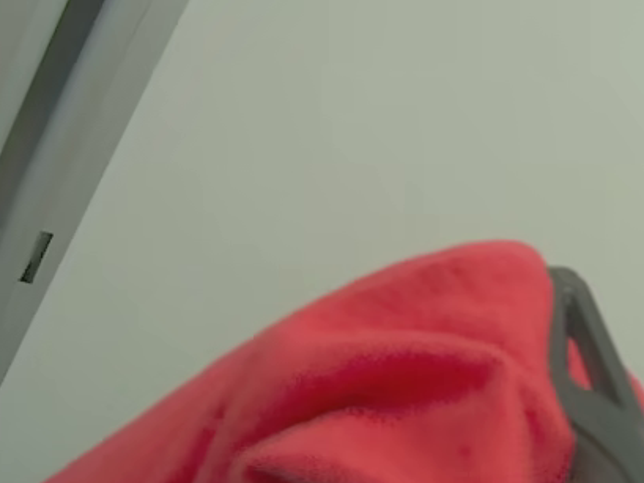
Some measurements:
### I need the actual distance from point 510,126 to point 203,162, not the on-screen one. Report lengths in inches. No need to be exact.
9 inches.

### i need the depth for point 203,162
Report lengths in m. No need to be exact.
0.53 metres.

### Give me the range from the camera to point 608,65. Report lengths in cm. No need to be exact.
59 centimetres.

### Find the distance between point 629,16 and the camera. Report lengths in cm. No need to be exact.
57 centimetres.

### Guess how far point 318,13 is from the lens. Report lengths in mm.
494 millimetres.

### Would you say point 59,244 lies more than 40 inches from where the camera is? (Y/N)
N.

